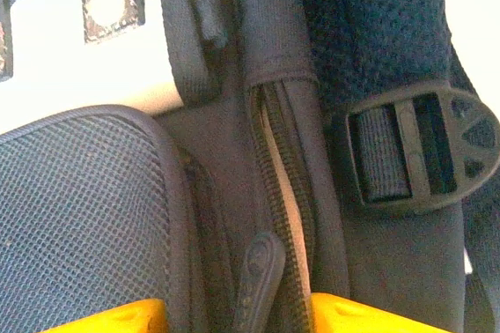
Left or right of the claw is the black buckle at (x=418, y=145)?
Right
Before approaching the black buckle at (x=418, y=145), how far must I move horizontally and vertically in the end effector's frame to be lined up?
Right: 49 millimetres; up: 40 millimetres
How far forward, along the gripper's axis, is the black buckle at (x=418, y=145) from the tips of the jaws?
20 millimetres
